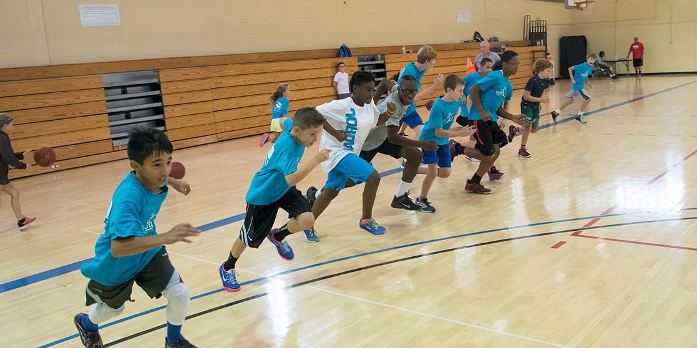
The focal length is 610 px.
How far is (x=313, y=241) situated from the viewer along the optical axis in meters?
5.24

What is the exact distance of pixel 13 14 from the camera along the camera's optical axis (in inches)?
402

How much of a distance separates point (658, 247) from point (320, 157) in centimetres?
267

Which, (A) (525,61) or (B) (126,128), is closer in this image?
(B) (126,128)

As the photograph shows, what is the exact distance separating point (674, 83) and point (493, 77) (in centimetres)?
1640

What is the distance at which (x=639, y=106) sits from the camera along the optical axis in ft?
46.4

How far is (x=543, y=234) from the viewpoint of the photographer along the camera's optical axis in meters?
5.01

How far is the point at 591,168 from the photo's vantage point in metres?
7.67

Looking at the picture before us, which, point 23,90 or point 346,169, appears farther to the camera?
point 23,90

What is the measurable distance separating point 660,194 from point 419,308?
3625 mm

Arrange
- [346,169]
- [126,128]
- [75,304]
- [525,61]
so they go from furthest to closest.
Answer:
[525,61] → [126,128] → [346,169] → [75,304]

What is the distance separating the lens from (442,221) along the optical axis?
5.65 metres

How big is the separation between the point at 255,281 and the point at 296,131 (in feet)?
3.80

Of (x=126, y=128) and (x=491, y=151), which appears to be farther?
(x=126, y=128)

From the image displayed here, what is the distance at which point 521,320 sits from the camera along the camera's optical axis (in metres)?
3.40

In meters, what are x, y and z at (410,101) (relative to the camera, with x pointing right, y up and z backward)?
(0.58, 0.68, -5.71)

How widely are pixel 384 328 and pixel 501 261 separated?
138cm

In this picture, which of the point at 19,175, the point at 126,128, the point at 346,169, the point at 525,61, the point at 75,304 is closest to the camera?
the point at 75,304

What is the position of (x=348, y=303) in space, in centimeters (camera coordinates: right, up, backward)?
(0, -82, -384)

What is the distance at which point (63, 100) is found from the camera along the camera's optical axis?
10688mm

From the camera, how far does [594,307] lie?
352cm

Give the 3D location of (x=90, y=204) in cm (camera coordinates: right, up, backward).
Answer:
(-324, -39, -758)

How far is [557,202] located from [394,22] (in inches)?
498
